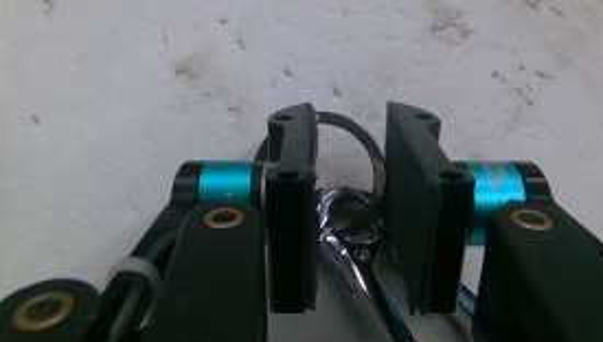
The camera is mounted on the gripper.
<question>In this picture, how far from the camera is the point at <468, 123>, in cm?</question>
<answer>12.5 centimetres.</answer>
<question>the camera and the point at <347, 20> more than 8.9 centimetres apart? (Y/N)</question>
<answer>Y.</answer>
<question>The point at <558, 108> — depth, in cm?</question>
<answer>12.9 centimetres.</answer>
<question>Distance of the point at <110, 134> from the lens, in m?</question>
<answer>0.117 metres.</answer>
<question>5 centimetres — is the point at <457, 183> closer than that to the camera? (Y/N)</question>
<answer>N.</answer>
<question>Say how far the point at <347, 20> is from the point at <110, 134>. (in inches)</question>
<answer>2.9 inches.</answer>
